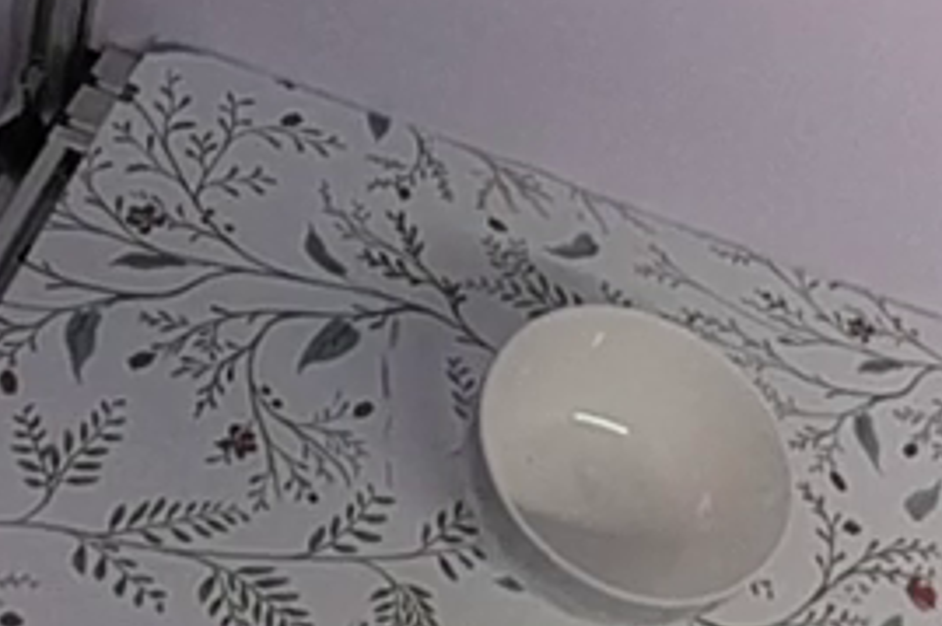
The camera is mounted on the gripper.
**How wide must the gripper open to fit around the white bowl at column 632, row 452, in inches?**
4.2 in

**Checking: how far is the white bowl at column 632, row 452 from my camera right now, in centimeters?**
43.0 cm

